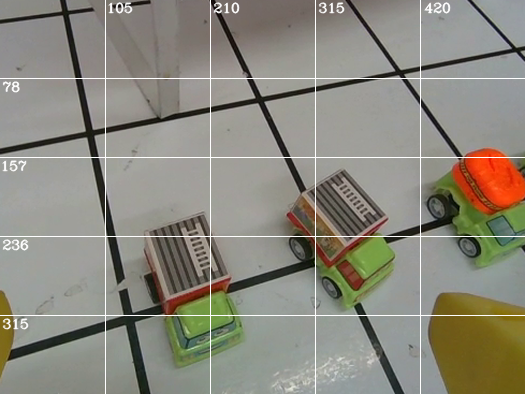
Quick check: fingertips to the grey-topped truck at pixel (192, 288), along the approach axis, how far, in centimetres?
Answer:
4.9 cm
